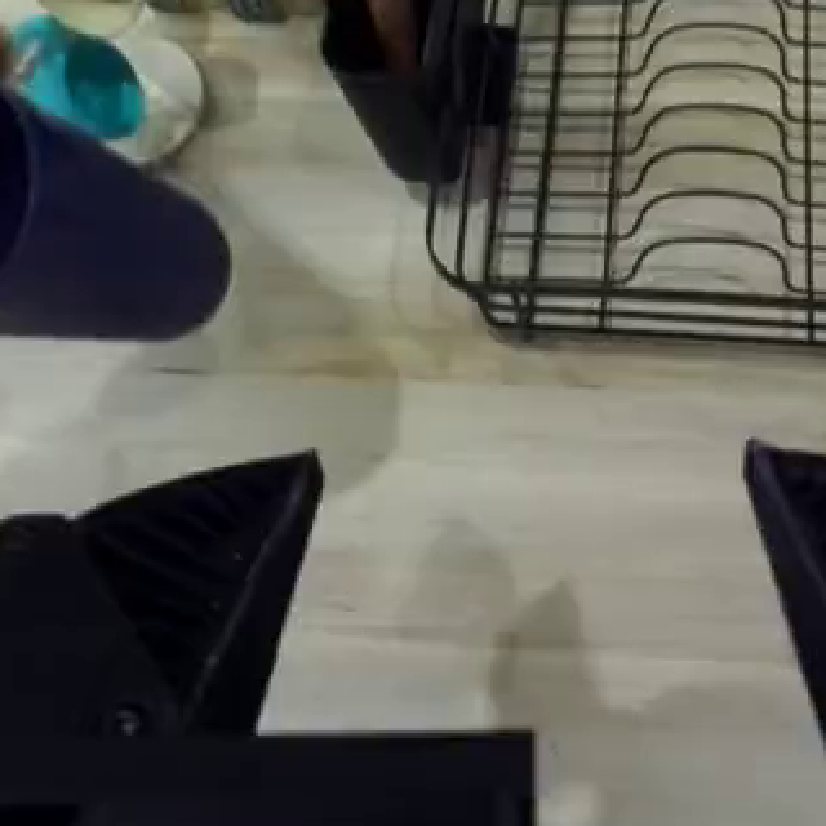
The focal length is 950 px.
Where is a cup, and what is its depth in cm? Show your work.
Pixel: (6, 231)
Endpoints: (24, 333), (32, 111)
Span in pixels = sqrt((32 - 24)**2 + (333 - 111)**2) = 222 px
Actual span ~ 6.2 cm
Distance from the camera = focal length * actual span / span in pixels = 950 * 6.2 / 222 = 26.5 cm
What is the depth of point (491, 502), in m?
0.490
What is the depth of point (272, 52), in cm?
60.2
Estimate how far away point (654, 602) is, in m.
0.467
